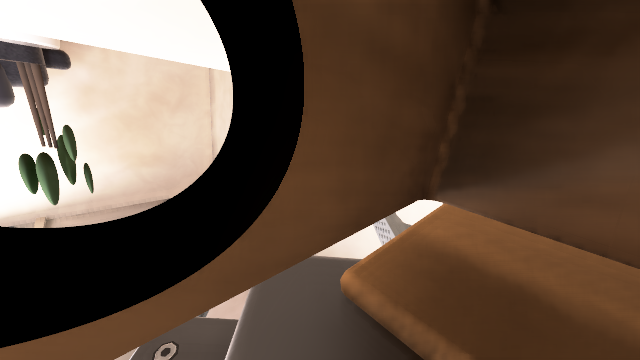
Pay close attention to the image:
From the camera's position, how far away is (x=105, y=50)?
298.4cm

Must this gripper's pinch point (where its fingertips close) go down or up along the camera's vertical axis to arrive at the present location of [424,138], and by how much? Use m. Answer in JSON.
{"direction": "up", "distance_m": 0.024}

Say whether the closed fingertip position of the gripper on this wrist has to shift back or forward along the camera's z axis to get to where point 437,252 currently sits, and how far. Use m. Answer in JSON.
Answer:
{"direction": "back", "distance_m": 0.122}

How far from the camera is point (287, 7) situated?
1.9cm

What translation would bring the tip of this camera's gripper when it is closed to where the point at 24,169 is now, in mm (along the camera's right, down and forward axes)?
(-2842, -117, 2006)

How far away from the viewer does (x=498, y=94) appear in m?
0.040

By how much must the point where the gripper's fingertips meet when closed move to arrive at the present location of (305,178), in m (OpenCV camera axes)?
(0.001, -0.016, -0.146)

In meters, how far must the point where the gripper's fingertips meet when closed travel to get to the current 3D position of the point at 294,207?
0.147

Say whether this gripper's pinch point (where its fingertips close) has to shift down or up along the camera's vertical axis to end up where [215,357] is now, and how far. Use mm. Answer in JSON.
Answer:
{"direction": "down", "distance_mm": 21}

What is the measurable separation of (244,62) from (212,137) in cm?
478.7

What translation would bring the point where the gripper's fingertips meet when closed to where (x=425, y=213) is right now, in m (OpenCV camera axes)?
(0.775, 0.229, 1.486)

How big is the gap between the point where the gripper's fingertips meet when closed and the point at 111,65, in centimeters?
433.9

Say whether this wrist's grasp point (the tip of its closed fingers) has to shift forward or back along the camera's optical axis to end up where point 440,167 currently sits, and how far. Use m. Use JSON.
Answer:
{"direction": "back", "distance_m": 0.119}

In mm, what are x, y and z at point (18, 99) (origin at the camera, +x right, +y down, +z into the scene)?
(-3497, -934, 2619)

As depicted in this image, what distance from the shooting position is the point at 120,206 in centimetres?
358.6

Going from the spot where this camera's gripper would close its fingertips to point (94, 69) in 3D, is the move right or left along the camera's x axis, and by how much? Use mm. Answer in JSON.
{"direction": "left", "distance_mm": 2958}

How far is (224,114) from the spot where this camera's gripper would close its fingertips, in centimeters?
408.9

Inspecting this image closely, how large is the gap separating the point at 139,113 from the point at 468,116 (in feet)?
14.659

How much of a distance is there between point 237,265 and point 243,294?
8.575 ft

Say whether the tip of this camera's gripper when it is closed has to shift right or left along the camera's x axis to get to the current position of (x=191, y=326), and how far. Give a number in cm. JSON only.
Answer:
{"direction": "left", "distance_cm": 2.8}
